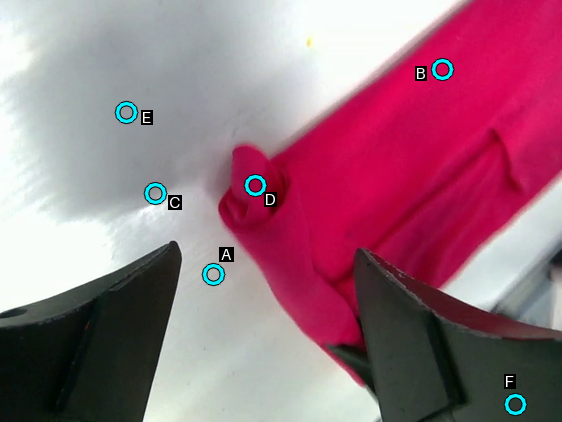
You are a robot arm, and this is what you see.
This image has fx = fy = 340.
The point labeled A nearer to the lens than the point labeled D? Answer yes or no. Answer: no
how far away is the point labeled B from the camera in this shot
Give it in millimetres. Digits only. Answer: 219
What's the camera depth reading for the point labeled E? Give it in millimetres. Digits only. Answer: 150
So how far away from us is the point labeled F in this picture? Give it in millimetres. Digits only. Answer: 52
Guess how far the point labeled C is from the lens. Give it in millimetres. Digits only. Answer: 171
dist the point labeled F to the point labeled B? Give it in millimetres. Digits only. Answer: 218
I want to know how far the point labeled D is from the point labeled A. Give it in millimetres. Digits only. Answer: 65
